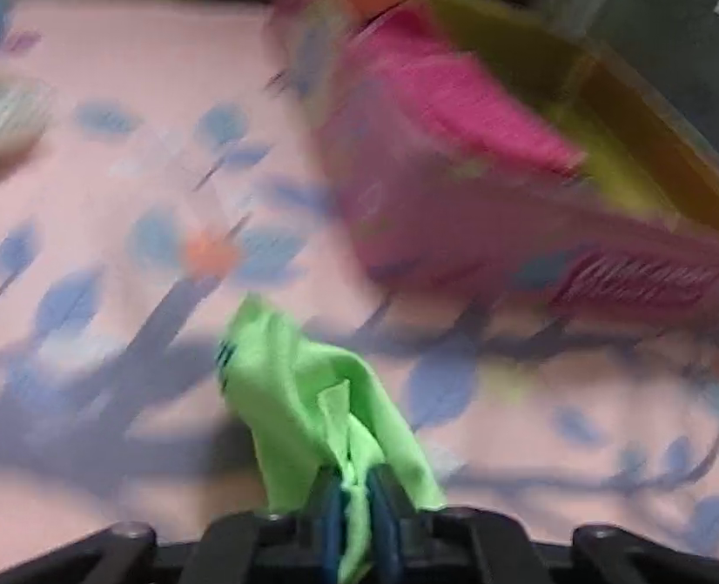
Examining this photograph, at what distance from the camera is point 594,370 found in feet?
0.944

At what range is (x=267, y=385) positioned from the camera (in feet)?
0.470

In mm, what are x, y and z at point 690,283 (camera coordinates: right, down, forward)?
(181, -6, 322)

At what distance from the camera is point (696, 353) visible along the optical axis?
0.341 m

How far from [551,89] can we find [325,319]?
1.401ft

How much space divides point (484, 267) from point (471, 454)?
0.085 m

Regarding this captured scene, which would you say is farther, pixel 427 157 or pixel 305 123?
pixel 305 123

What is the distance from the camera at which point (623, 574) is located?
73 mm

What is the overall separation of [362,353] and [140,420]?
3.46 inches

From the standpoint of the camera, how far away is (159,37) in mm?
377

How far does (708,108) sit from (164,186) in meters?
0.515

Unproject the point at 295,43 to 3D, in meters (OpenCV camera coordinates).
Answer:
(-0.039, -0.154, 0.379)

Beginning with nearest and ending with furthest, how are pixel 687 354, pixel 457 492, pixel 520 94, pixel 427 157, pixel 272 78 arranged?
pixel 457 492, pixel 427 157, pixel 687 354, pixel 272 78, pixel 520 94

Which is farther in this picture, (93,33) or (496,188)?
(93,33)

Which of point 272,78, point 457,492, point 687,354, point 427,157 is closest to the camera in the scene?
point 457,492

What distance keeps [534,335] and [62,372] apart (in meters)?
0.200

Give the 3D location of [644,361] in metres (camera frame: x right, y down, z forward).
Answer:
(0.148, 0.035, 0.312)

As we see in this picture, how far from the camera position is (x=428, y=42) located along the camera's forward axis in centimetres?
49.4

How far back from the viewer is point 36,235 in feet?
0.718

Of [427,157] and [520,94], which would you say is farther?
[520,94]

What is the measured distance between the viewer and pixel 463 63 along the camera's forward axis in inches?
19.10

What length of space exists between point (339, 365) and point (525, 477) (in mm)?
108

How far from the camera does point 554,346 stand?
288 millimetres
